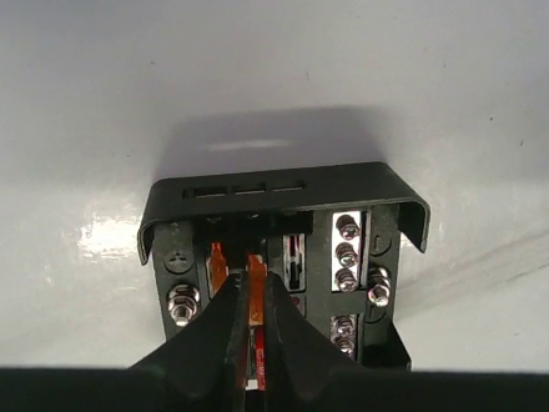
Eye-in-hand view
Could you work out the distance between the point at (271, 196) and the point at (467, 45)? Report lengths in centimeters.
8.1 centimeters
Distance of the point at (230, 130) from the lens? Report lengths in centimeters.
16.7 centimeters
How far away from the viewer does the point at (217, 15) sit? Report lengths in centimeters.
15.1 centimeters
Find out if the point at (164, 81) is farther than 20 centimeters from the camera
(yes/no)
no
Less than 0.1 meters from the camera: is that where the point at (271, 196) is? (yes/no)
no
